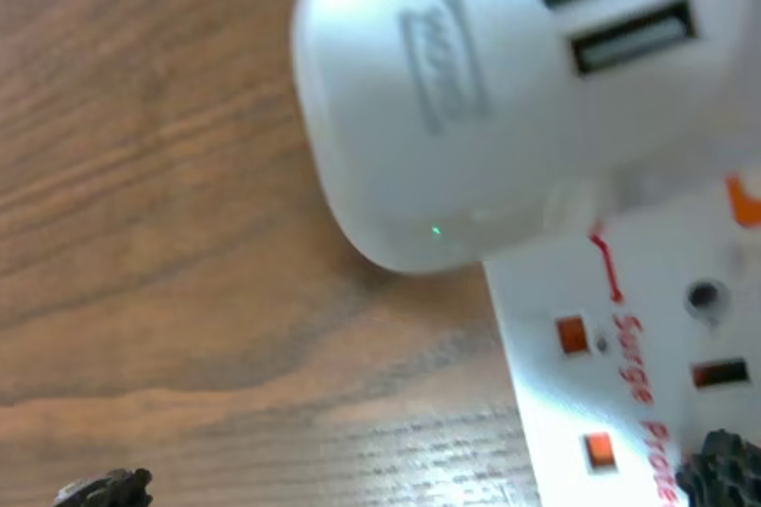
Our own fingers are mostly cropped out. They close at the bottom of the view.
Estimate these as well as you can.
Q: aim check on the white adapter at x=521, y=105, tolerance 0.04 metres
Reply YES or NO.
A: NO
